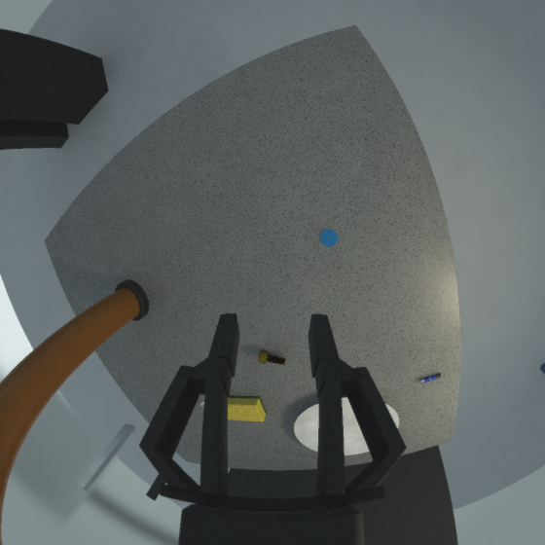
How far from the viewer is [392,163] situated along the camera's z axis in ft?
0.940

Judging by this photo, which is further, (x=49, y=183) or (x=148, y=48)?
(x=49, y=183)

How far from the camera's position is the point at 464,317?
3.106 feet

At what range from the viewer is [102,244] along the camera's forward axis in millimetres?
442

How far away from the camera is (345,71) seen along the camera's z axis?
0.835ft

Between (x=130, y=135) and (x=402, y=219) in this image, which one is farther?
(x=130, y=135)

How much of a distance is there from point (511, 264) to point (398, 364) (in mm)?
1084

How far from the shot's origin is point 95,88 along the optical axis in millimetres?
849

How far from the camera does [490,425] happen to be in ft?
3.629

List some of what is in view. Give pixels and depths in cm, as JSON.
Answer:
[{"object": "bolt", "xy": [270, 357], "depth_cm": 41.1}, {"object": "sponge", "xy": [245, 409], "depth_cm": 45.6}, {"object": "coin", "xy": [329, 237], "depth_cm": 33.9}, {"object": "battery", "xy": [430, 378], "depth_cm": 36.6}]

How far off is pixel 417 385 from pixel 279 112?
0.541 m

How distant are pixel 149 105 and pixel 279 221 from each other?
1.194 meters

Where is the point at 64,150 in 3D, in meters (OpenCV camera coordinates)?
(-1.508, -0.886, 1.141)

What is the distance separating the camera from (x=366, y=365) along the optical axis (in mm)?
395

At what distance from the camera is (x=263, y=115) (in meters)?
0.303

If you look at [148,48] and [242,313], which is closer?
[242,313]

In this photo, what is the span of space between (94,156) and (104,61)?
0.699m

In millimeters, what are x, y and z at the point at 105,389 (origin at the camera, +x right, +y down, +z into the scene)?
(-1744, 1225, 1909)
